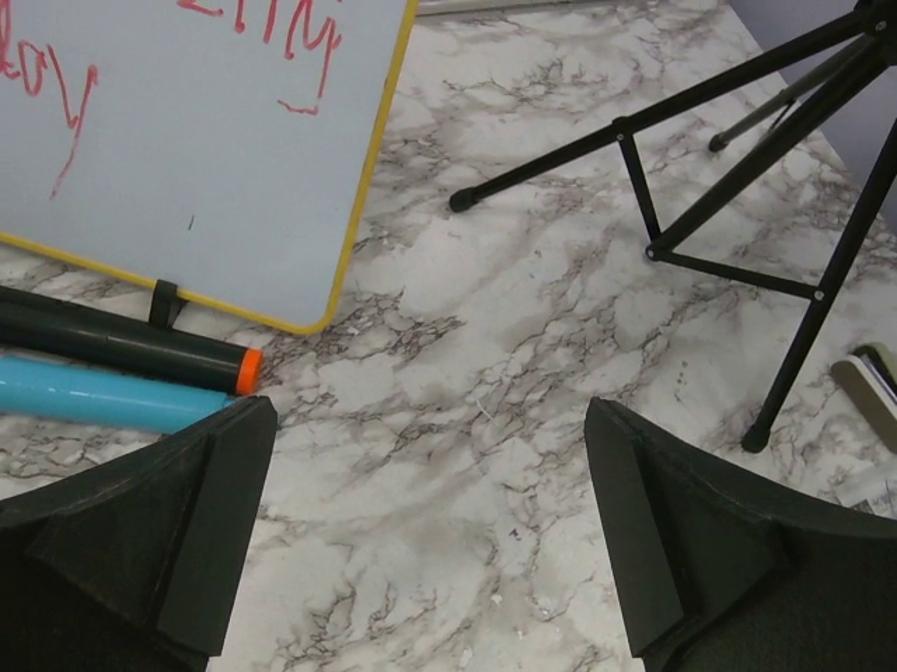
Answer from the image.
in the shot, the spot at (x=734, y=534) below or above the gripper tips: below
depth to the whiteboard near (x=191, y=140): 32.8 centimetres
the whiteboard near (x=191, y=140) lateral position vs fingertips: 15.1 centimetres to the left
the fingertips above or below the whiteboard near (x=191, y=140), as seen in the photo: below
